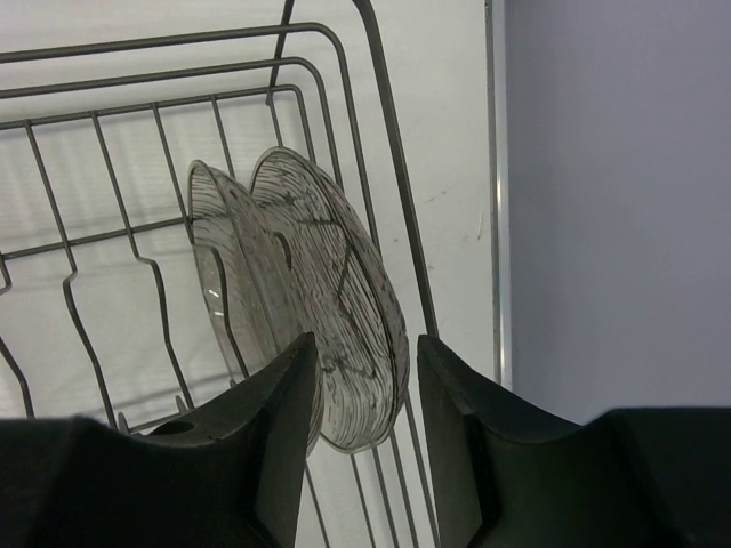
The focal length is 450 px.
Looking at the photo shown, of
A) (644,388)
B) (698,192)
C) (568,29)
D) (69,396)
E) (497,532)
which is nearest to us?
(497,532)

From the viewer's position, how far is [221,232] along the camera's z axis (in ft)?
0.807

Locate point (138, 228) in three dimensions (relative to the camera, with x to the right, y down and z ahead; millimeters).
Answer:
(-134, -28, 257)

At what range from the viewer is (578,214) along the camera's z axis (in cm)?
31.5

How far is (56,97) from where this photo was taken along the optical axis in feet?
0.778

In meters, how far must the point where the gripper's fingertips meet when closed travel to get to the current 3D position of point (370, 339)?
0.025

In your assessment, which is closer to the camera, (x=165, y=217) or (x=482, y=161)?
(x=165, y=217)

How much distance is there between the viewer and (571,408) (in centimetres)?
34.0

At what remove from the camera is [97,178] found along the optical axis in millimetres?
248

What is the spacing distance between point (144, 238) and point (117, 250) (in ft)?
0.054

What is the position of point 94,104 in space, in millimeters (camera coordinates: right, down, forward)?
(-151, -94, 243)

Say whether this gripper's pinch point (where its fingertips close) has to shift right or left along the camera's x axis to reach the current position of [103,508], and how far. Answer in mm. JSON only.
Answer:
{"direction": "left", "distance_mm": 20}

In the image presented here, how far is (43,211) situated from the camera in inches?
9.54

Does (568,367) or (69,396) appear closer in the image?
(69,396)

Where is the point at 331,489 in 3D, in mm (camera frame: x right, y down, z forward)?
(-28, 150, 315)

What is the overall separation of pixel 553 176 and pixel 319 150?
175 millimetres

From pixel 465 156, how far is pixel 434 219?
0.049 metres

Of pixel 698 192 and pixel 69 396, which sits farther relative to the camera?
pixel 69 396

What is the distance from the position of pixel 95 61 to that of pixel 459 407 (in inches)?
10.55

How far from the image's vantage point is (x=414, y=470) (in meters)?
0.332

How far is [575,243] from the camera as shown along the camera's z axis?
1.050 ft

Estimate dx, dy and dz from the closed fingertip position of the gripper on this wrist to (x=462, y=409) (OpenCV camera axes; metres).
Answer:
(0.019, 0.001, -0.066)

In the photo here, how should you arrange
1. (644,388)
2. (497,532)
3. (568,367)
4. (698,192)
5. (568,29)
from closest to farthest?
(497,532)
(698,192)
(644,388)
(568,29)
(568,367)

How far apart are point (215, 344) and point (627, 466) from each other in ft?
0.894

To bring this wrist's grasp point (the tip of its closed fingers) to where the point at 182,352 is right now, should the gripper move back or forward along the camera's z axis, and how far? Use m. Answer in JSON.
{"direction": "forward", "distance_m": 0.125}

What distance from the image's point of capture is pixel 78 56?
0.238 m

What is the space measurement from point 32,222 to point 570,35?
35.3 centimetres
